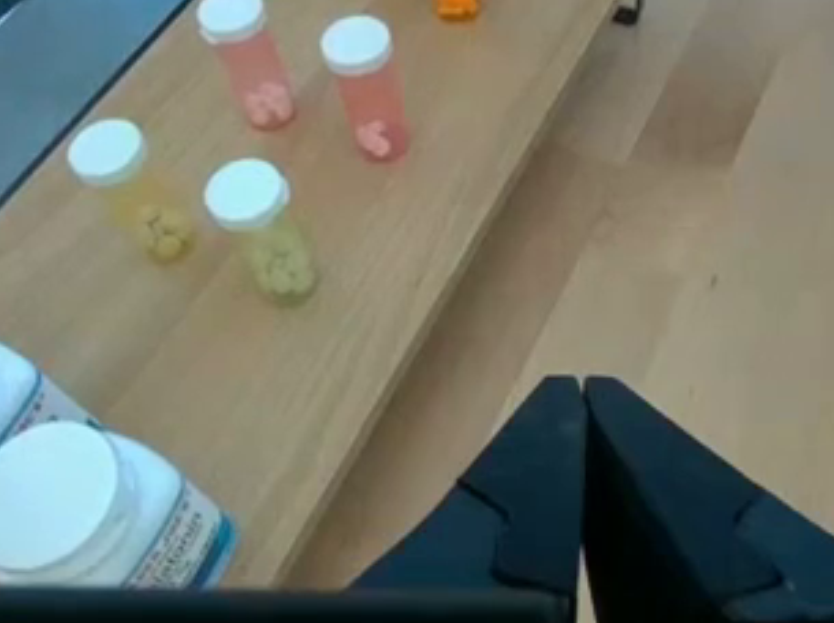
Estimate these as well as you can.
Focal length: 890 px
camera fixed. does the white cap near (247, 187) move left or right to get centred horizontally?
Right.
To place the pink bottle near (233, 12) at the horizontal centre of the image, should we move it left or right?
Right.
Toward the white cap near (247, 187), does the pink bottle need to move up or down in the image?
Down.
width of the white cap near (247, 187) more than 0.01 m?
Yes.
